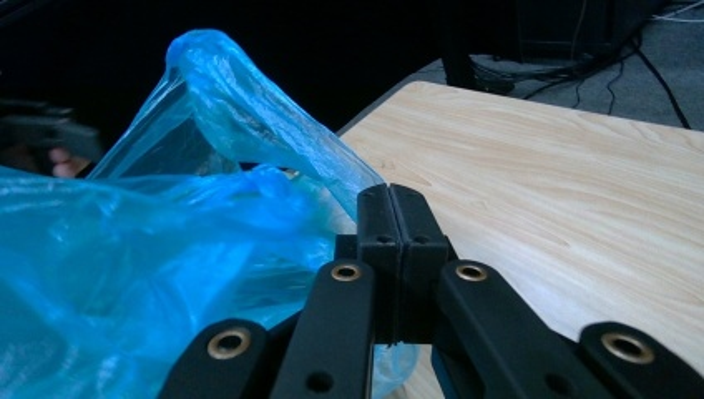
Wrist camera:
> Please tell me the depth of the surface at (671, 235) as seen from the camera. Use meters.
~0.310 m
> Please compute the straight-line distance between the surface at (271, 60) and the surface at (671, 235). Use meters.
~1.184 m
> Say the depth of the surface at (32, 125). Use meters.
~0.264 m
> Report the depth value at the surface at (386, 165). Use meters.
~0.537 m
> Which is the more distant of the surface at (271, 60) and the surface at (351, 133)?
the surface at (271, 60)
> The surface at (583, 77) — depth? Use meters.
~1.456 m
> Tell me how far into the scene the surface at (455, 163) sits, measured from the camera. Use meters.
~0.480 m
